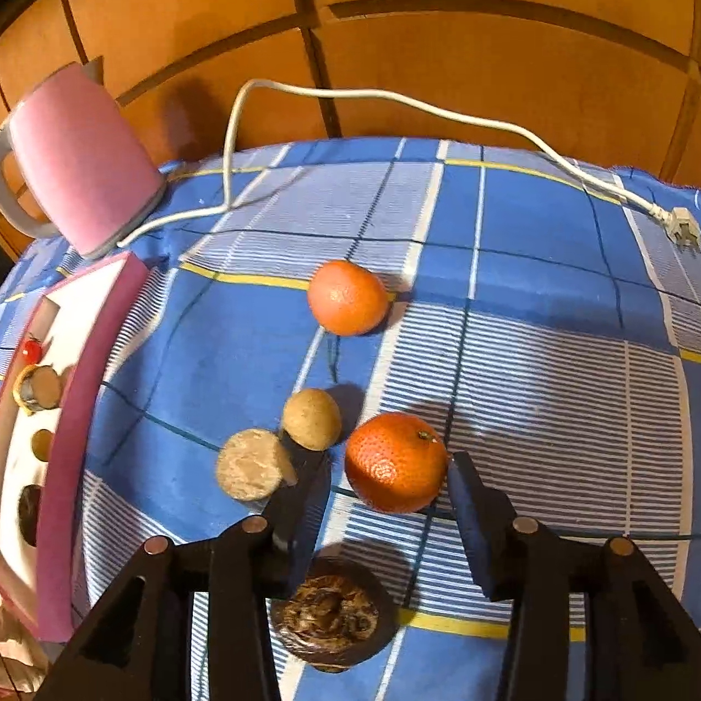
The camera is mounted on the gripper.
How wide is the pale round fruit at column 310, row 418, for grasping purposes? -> 24 mm.
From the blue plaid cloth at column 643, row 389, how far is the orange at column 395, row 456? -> 140 mm.
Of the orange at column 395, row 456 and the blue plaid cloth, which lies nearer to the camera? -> The orange.
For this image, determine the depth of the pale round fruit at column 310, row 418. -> 138 mm.
